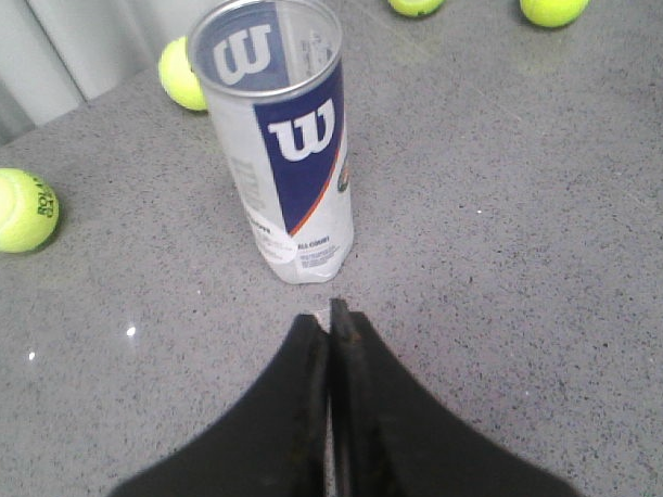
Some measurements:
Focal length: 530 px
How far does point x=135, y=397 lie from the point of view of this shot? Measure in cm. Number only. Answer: 37.8
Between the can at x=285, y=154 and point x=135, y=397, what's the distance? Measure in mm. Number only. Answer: 220
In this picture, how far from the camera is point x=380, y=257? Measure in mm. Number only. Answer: 419
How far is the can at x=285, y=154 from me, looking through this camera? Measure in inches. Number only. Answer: 10.5
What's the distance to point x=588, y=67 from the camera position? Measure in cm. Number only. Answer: 50.4
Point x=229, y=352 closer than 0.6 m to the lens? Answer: Yes.
